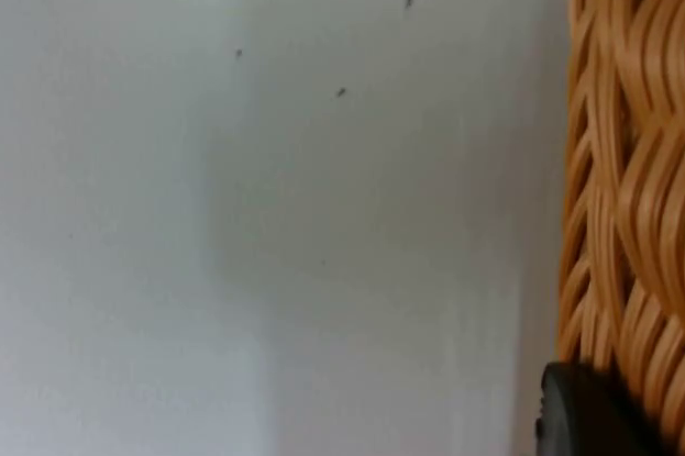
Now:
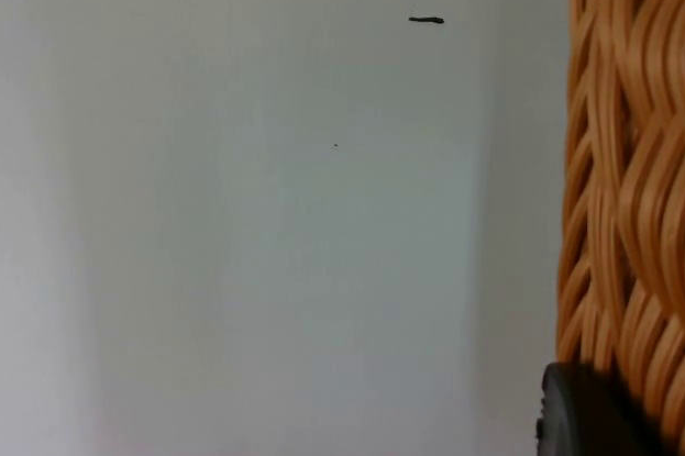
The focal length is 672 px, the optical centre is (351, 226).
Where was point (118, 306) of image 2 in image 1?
out of view
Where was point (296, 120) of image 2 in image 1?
[488, 444]
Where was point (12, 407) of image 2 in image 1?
out of view
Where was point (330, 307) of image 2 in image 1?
out of view
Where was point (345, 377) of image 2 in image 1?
out of view
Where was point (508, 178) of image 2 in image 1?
out of view
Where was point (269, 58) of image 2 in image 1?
[455, 370]
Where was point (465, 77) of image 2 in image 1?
out of view
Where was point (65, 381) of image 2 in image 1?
out of view
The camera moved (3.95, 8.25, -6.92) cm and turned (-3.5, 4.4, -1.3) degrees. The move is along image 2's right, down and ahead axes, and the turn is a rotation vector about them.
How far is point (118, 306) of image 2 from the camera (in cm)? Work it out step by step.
Match in image 1: out of view, so can't triangulate
Estimated depth ≈ 23.9 cm
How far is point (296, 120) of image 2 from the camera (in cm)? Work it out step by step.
Match in image 1: (488, 444)
Lens distortion: small
Corrected for the turn = (488, 444) rotated by (3.5, -4.4, 1.3) degrees = (429, 399)
Shift in y = 399 − 120 = 279 px
Pixels from centre = 399 − 226 = 173 px
Depth = (focal length × move down − pixels from centre × move ahead) / shift = (672 × 8.25 − 173 × (-6.92)) / 279 = (5544 − (-1197.16)) / 279 = 6741.16 / 279 = 24.2 cm
